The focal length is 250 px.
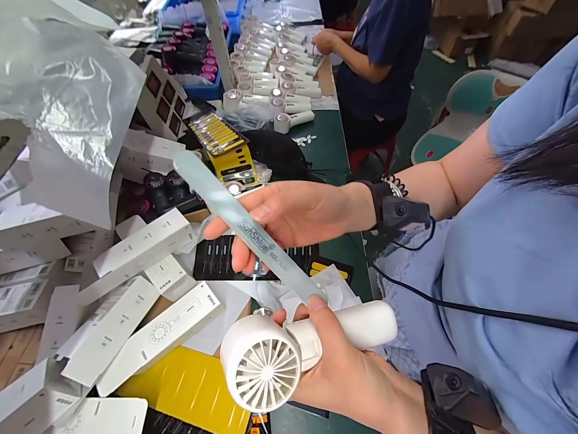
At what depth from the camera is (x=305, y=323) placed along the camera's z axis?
22.1 centimetres

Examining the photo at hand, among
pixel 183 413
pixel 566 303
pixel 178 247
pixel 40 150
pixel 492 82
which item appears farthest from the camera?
pixel 492 82

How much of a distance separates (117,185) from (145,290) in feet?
0.929

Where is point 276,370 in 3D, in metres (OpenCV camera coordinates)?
(-0.009, 0.111, 0.182)

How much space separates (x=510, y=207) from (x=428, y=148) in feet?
3.741

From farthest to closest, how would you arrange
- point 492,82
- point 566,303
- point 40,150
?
point 492,82 → point 40,150 → point 566,303

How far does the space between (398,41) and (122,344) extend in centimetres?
124.5

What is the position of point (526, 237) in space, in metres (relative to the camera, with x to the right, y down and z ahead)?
(0.189, 0.016, 0.201)

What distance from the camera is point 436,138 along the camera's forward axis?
1187mm

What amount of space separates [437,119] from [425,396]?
1.491 m

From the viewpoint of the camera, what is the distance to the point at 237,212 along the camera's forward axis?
20.8 centimetres

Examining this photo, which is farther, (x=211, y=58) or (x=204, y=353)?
(x=211, y=58)

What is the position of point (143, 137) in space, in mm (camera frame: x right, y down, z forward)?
(-392, -214, 677)

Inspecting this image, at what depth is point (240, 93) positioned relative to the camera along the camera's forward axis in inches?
36.83

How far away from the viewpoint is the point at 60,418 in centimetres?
39.7

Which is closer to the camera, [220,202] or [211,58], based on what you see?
[220,202]

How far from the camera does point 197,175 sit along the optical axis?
20.0cm

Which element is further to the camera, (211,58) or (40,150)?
(211,58)

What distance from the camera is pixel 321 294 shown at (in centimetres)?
22.3

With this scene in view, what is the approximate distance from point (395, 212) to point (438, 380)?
0.461 ft

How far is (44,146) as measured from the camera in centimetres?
19.8

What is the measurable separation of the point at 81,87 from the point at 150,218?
1.791 ft

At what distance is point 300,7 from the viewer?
1.460m
